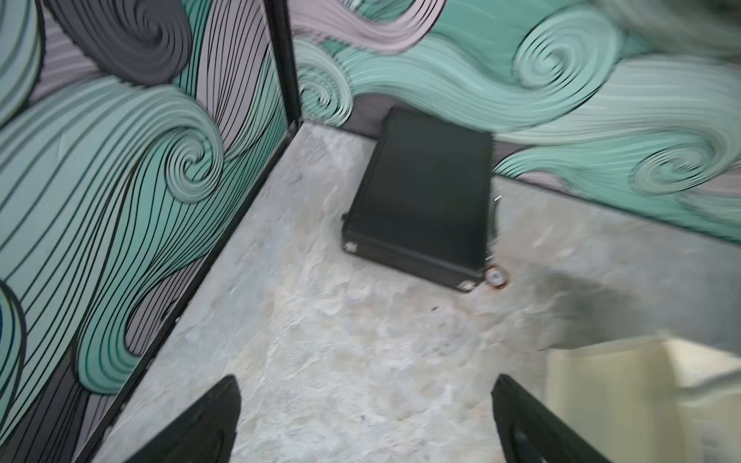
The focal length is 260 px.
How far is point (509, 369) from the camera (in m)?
0.336
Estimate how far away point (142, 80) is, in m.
0.264
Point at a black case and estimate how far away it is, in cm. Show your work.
Location: (415, 219)
Edges: (363, 179), (487, 215)
Span in pixels = √((487 - 363)² + (215 - 179)²) = 129 px
Actual span ≈ 19.3 cm
Depth = focal length · actual span / span in pixels = 260 · 19.3 / 129 = 38.9 cm
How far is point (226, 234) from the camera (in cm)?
42.6
